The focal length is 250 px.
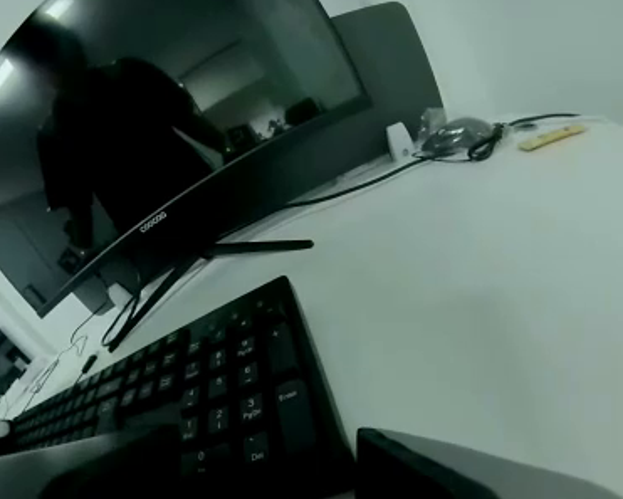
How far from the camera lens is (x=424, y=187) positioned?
0.308 metres

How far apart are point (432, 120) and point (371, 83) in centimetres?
11.2

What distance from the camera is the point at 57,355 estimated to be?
0.430 meters

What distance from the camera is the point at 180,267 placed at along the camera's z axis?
1.228 feet

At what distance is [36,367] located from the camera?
409mm

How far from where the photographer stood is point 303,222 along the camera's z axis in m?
0.360

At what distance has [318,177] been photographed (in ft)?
1.443

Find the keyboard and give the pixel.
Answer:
(210, 388)

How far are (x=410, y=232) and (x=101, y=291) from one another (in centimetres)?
54.2

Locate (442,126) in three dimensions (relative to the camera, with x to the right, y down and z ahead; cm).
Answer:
(20.7, -19.6, 38.8)

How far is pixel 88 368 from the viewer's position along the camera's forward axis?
0.882ft

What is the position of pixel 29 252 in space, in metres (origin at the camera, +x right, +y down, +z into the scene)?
(-0.434, -0.022, 0.259)

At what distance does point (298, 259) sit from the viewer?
27.7 centimetres

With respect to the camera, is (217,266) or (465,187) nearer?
(465,187)

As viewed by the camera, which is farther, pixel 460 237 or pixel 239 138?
pixel 239 138

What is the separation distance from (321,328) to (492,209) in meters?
0.186

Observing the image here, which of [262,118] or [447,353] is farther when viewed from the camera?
[262,118]

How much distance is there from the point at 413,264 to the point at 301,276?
10.2 centimetres
